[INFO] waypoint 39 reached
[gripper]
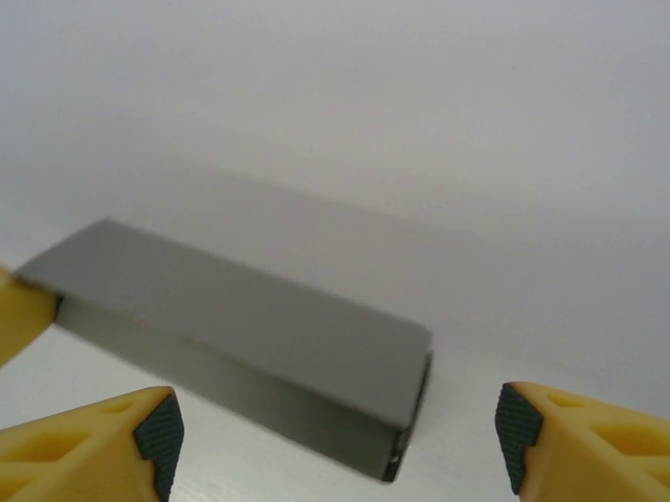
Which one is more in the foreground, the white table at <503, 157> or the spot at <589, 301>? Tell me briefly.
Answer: the spot at <589, 301>
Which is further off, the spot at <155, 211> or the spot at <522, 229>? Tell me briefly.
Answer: the spot at <155, 211>
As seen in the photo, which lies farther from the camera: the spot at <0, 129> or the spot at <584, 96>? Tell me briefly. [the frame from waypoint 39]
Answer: It would be the spot at <0, 129>.
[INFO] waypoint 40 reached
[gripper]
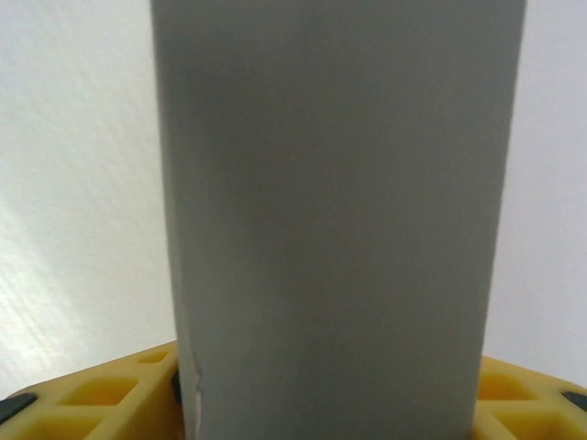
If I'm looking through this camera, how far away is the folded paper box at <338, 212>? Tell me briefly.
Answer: Around 0.047 m.
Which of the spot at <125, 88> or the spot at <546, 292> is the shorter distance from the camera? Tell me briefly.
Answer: The spot at <125, 88> is closer.
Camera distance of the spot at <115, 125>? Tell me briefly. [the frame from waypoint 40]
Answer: Depth: 0.122 m.
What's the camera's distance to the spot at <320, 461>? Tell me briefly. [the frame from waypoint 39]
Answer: Approximately 0.219 m.
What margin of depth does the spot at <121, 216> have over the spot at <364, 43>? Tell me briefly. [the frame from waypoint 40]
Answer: About 0.085 m further away.
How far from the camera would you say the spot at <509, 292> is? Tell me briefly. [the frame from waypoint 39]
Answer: It's 0.225 m away.
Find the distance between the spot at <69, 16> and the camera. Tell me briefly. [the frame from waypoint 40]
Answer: I'd say 0.111 m.
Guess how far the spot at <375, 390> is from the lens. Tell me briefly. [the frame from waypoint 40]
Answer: About 0.052 m from the camera.
